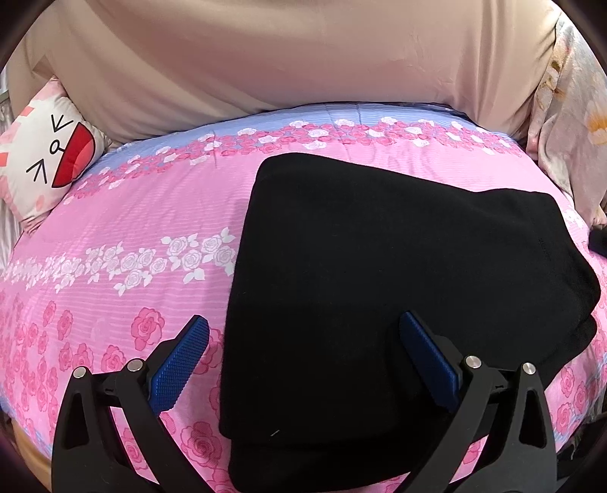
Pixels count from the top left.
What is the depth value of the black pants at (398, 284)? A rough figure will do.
Somewhere near 13 centimetres.
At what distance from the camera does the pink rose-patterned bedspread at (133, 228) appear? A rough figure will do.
I'd say 24 centimetres.
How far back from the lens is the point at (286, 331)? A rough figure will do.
Maybe 11 centimetres.
